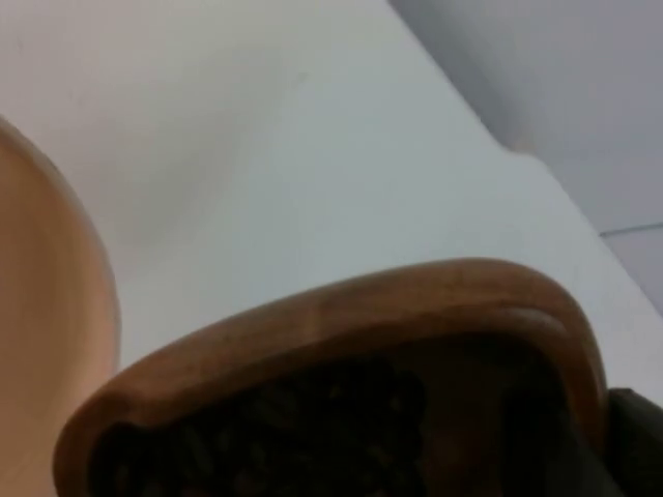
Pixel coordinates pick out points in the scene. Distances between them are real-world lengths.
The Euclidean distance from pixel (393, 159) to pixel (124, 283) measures 0.22 m.
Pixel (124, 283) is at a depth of 0.35 m.
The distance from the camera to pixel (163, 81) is 0.38 m.
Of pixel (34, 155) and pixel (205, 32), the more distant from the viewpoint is pixel (205, 32).
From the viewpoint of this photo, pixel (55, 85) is 0.34 m away.
